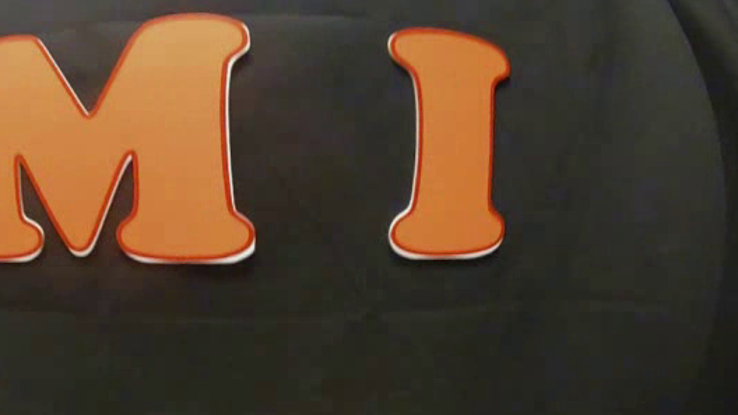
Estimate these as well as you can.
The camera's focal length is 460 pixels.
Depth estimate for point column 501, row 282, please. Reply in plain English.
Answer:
I'd estimate 58.9 cm.
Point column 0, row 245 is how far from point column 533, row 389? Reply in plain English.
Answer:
Estimated: 79.4 cm.
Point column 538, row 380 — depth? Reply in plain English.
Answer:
64.1 cm from the camera.
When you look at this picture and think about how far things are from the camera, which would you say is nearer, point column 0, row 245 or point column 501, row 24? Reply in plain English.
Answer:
The closer one is point column 0, row 245.
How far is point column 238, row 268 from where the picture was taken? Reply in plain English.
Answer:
Roughly 47.2 cm from the viewpoint.
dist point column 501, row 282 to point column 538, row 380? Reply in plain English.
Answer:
21.8 cm or so.
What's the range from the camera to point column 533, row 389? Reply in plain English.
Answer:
Roughly 64.4 cm from the viewpoint.
